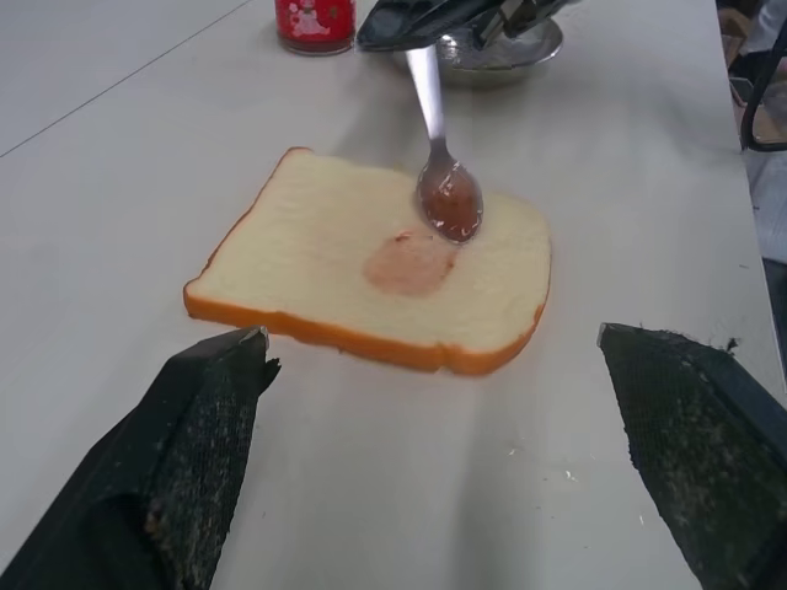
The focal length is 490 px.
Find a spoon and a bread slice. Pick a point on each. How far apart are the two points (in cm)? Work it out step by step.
Spoon: pixel (446, 191), depth ≈ 22.4 cm
Bread slice: pixel (332, 261), depth ≈ 20.9 cm
Difference across the image ≈ 6.1 cm
Depth difference = 22.4 - 20.9 = 1.5 cm
Straight-line distance = √(difference across the image² + depth difference²) = √(6.1² + 1.5²) = 6.3 cm
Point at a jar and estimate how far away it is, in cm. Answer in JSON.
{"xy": [315, 27], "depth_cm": 33.8}
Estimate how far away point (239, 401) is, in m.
0.084
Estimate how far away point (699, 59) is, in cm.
38.9
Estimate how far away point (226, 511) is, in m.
0.076
